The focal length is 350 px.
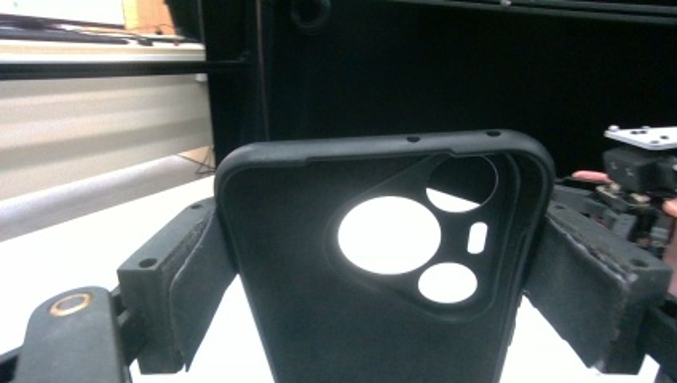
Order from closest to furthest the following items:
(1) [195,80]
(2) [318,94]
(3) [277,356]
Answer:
1. (3) [277,356]
2. (2) [318,94]
3. (1) [195,80]

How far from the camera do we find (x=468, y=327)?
0.318ft

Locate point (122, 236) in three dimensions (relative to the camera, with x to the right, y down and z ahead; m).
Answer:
(-0.236, 0.049, 0.374)

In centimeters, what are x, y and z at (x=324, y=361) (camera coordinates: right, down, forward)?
(-0.4, 5.2, 10.6)

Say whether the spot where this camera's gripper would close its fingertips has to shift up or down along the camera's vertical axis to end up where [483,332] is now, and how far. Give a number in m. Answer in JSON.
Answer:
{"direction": "down", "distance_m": 0.032}

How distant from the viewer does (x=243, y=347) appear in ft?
0.872

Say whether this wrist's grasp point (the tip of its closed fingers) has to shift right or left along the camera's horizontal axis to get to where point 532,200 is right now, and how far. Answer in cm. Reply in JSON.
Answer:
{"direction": "right", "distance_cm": 3.7}

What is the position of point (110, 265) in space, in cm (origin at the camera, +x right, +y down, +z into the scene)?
(-21.8, 7.1, 32.9)

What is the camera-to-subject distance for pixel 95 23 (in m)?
1.525

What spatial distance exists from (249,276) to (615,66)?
1326 mm

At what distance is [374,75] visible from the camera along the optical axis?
1.400 meters

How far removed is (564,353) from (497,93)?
1.097 metres

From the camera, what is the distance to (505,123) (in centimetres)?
122.8

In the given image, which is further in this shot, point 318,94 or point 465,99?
point 318,94

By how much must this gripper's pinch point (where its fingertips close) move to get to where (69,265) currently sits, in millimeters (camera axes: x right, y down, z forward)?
(-264, 63, 210)

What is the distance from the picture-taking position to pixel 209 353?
0.257m

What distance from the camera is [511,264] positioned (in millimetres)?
90

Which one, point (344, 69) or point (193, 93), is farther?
point (193, 93)

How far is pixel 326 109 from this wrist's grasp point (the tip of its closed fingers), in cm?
150.0

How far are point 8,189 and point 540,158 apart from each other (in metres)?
1.638

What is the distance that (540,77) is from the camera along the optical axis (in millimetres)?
1132

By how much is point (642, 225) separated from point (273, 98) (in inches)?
56.23

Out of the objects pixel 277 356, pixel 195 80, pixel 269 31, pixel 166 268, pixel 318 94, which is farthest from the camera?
pixel 195 80

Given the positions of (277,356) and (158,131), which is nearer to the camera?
(277,356)

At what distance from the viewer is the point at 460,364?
0.337 feet

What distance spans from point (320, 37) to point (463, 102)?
66.1cm

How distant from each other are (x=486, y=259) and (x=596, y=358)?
0.101ft
